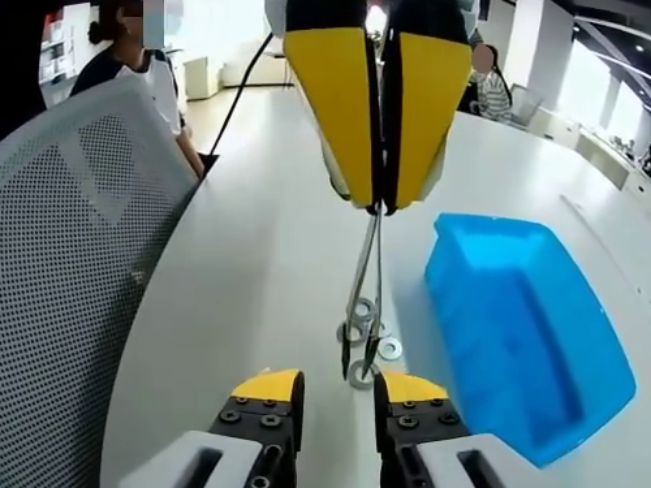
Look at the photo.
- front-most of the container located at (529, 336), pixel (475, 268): The container located at (529, 336).
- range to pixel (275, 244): 8.7 inches.
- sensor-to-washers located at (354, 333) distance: 6.5 inches.
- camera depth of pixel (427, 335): 6.5 inches.
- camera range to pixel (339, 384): 5.5 inches.
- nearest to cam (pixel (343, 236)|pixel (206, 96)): Pixel (343, 236).
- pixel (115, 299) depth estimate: 6.8 inches.
